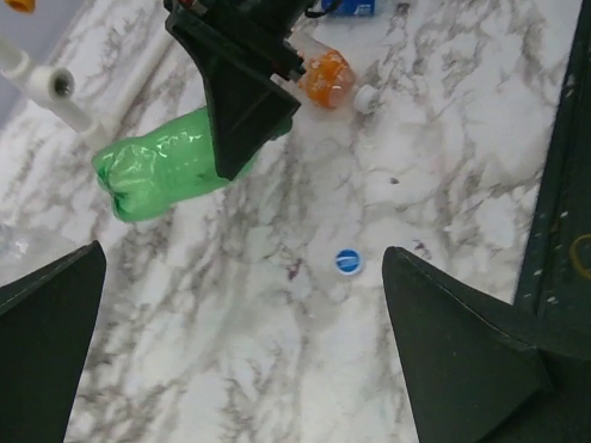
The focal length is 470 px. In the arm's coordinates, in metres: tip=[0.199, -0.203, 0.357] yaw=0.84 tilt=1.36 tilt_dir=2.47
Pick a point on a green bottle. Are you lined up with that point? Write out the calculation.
Green bottle: at (155, 170)
Spot straight below the gripper: (351, 381)
Error right in the image ~ -0.109 m
Error up in the image ~ 0.123 m
Image right, in the arm's axes = (cos(yaw), sin(yaw)) = (cos(0.84), sin(0.84)) = (0.667, 0.745)
Image up, in the arm's axes = (-sin(yaw), cos(yaw)) = (-0.745, 0.667)
Move = error right * image right + error up * image up = -0.109 * (0.667, 0.745) + 0.123 * (-0.745, 0.667) = (-0.164, 0.001) m
Target = tip + move = (0.199, -0.203) + (-0.164, 0.001) = (0.035, -0.202) m
Length of the move = sqrt((-0.164)**2 + 0.001**2) = 0.164 m
Lined up (within 0.02 m)? 0.164 >= 0.02, so no
